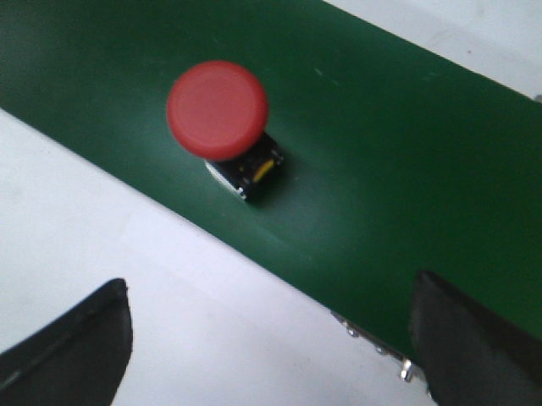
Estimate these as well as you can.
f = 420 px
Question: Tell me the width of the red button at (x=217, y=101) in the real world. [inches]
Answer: My estimate is 1.5 in.

